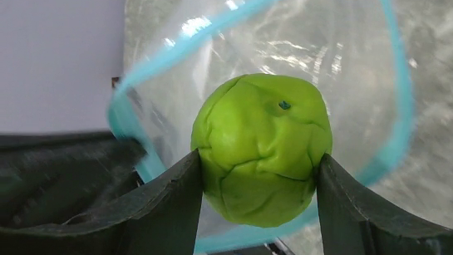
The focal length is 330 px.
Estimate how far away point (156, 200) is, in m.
0.088
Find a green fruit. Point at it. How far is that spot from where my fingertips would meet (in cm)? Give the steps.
Where the fingertips would meet: at (259, 159), depth ≈ 14.9 cm
Green fruit: at (262, 133), depth ≈ 12.5 cm
Forward = object depth − fingertip depth = 12.5 − 14.9 = -2.4 cm
Right of the fingertips ≈ 0.2 cm
Down from the fingertips ≈ -1.3 cm
Total distance = √(forward² + right² + down²) = √((-2.4)² + 0.2² + (-1.3)²) = 2.7 cm
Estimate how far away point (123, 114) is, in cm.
14.8
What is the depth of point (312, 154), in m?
0.130
